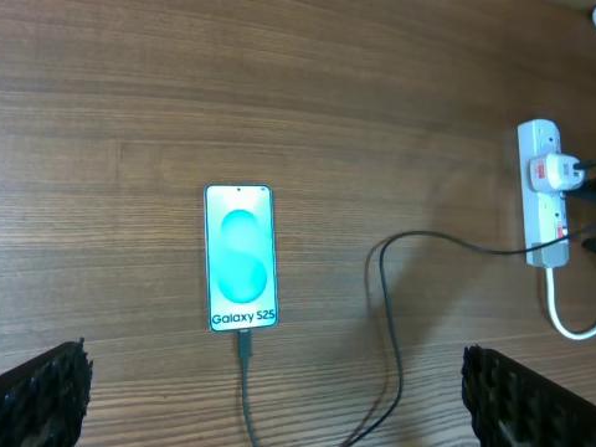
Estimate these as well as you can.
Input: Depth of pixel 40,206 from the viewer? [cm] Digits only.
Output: 35.0
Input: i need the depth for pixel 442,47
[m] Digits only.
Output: 0.555
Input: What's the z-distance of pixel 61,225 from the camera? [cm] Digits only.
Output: 35.5
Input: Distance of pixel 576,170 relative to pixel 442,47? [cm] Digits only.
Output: 24.1
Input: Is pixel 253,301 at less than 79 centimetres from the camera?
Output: Yes
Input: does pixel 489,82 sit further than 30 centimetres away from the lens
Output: Yes
